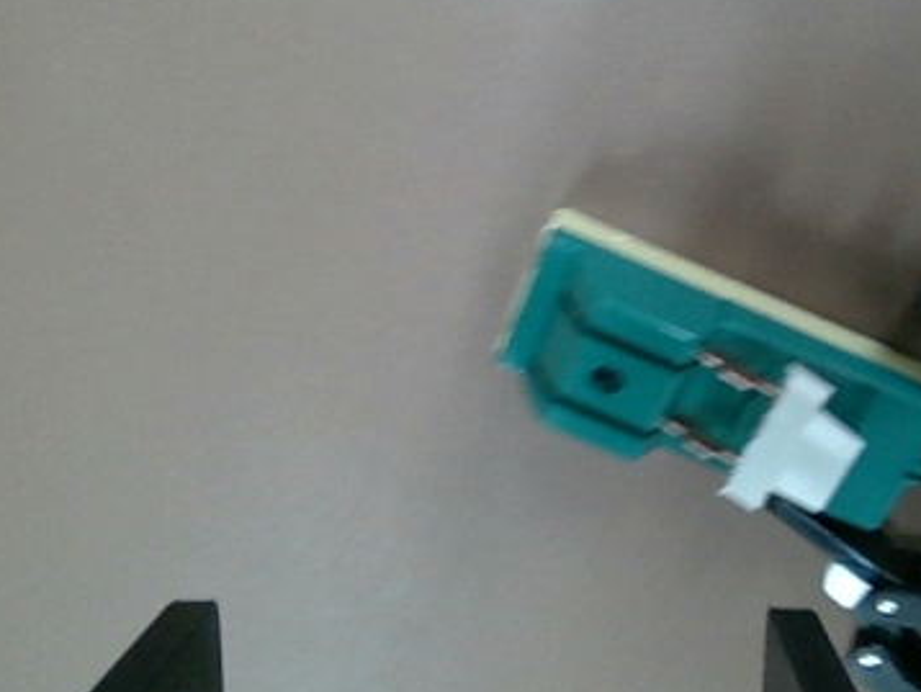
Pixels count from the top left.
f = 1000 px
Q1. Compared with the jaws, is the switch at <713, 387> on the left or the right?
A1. Right, judging by the image.

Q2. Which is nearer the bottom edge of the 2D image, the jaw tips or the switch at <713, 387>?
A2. The jaw tips are closer to the bottom edge than the switch at <713, 387>.

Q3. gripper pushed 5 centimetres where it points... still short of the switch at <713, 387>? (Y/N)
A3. Y

